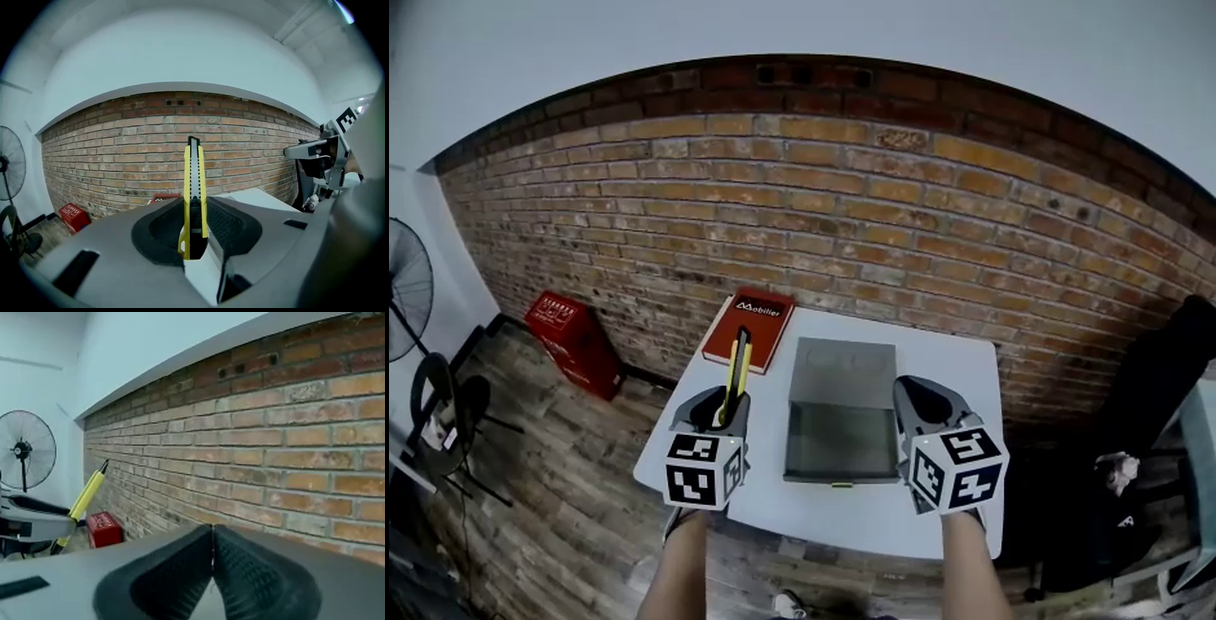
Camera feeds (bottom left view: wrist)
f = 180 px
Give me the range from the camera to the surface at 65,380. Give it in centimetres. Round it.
200

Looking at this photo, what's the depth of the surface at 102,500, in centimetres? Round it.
164

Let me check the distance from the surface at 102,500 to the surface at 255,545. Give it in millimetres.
1789

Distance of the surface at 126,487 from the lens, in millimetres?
1206

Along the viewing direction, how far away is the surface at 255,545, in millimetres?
90

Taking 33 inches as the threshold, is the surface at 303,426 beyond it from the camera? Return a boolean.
False

